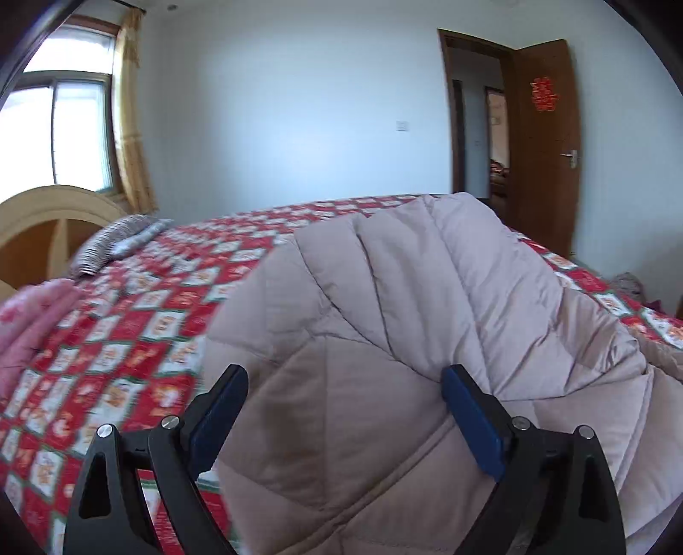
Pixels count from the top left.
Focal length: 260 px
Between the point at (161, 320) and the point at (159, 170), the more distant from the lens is the point at (159, 170).
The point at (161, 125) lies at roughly 1.5 metres from the camera.
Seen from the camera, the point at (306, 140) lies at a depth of 1.8 metres.
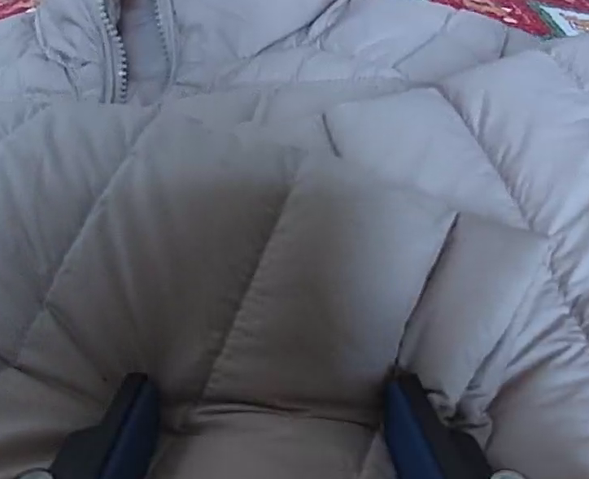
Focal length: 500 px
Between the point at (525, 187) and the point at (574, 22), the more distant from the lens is the point at (574, 22).
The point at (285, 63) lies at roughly 0.2 metres from the camera.
